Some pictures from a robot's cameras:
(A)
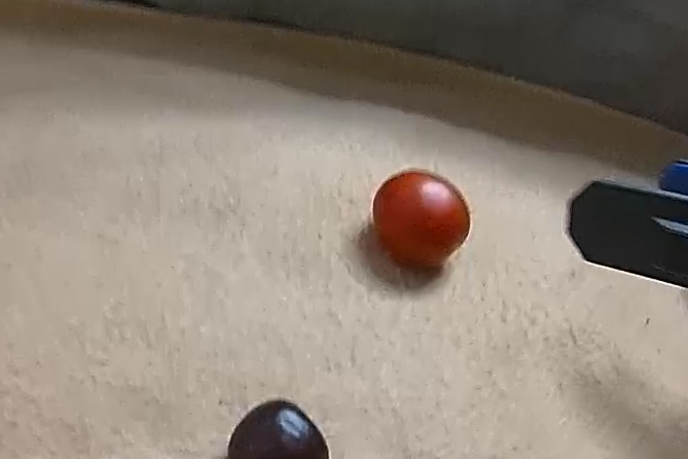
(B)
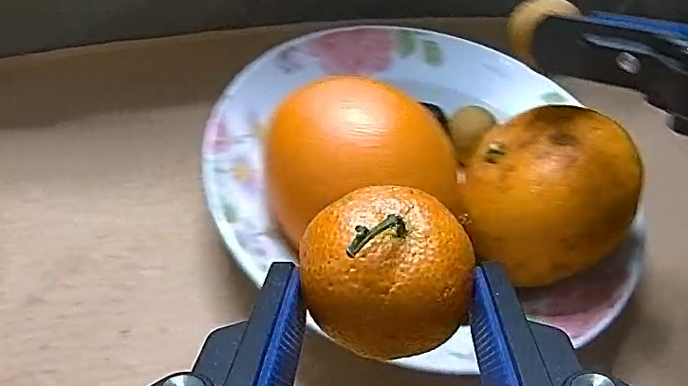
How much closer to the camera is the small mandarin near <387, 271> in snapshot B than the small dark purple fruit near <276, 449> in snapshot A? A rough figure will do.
4 cm
